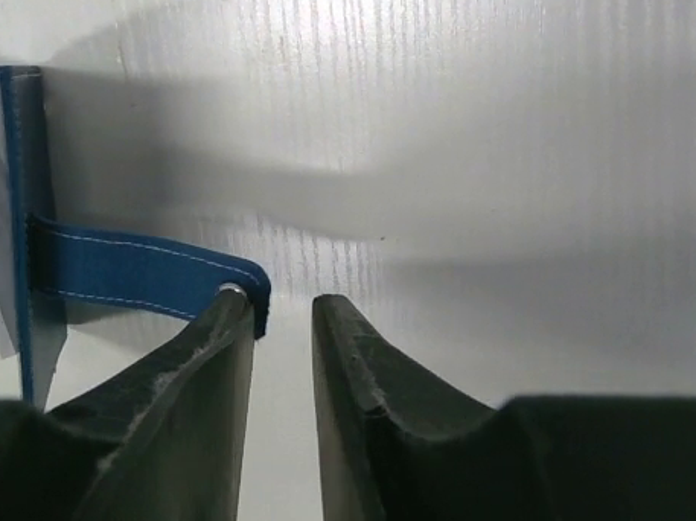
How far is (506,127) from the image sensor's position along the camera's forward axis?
17.8 centimetres

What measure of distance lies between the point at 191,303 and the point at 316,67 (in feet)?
0.272

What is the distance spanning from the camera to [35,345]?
0.197 m

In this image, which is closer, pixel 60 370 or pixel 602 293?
pixel 602 293

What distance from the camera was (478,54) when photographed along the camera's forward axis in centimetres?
17.3

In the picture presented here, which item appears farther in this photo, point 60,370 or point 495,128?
point 60,370

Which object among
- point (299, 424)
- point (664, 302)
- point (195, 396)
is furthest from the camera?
point (299, 424)

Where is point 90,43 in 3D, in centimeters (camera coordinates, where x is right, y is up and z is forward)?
(-9.0, 7.6, 19.8)

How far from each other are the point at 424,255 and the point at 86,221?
0.127 metres

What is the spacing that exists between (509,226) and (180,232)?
4.42 inches

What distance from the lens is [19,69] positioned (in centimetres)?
19.2

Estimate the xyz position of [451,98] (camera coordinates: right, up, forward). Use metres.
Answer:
(0.031, 0.048, 0.179)

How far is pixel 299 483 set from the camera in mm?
232

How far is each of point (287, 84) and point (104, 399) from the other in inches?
5.30

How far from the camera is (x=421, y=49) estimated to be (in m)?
0.176

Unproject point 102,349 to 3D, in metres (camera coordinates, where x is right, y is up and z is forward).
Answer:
(-0.099, -0.036, 0.235)

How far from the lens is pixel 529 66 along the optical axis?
0.563 feet

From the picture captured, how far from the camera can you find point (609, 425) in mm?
34

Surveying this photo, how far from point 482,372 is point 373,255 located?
2.06 inches

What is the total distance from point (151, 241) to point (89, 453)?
0.148 metres

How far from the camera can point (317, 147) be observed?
0.630ft

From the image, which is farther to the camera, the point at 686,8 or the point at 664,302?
the point at 664,302

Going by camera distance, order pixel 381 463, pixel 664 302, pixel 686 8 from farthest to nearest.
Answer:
pixel 664 302, pixel 686 8, pixel 381 463
